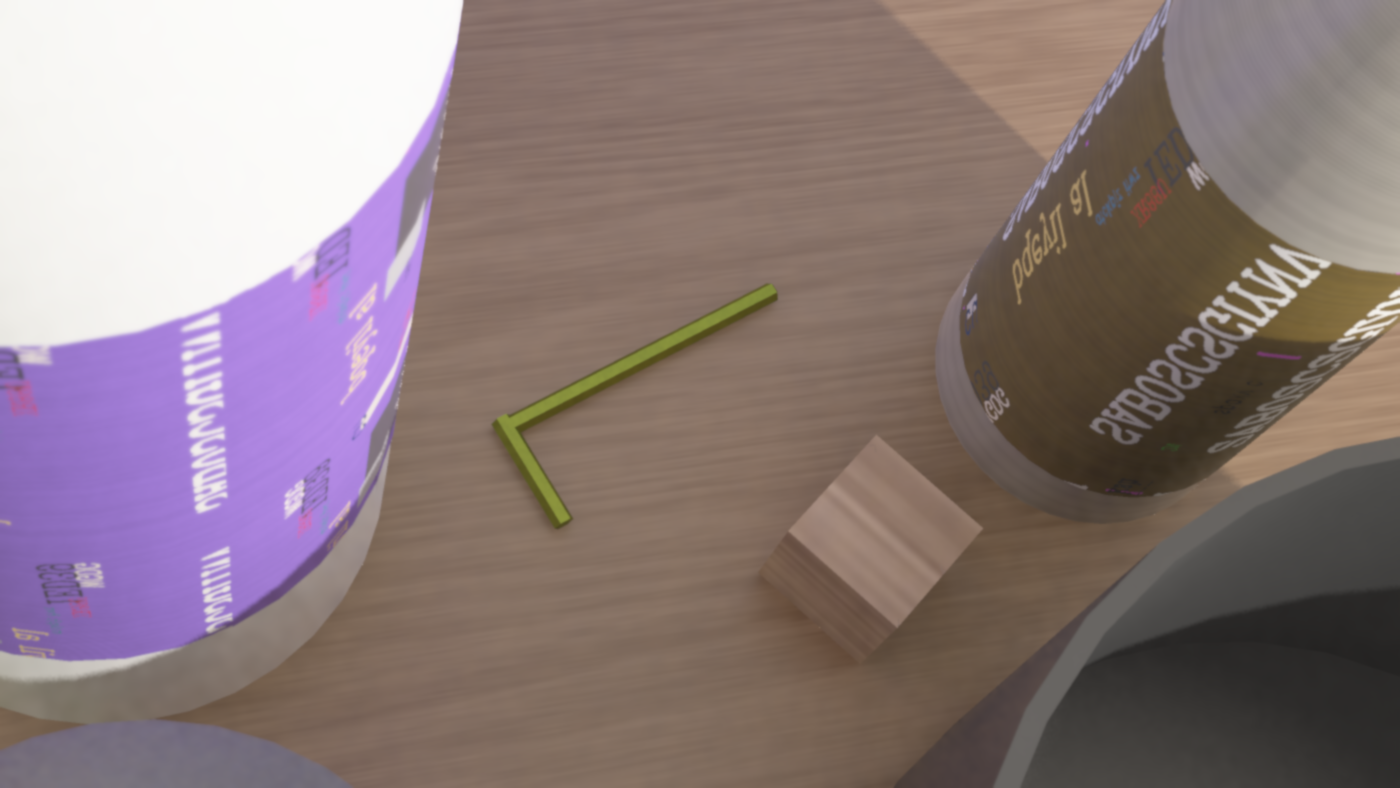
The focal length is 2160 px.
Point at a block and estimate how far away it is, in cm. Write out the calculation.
Position in the image: (869, 549)
Edge pixels: (808, 617), (929, 481)
Apparent span = √((929 − 808)² + (617 − 481)²) = 182 px
True span ≈ 3.2 cm
Distance = focal length × true span / apparent span = 2160 × 3.2 / 182 = 38.0 cm
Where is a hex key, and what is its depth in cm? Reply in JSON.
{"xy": [603, 381], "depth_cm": 37.3}
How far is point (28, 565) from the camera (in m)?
0.260
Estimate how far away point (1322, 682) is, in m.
0.374
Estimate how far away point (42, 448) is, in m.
0.223
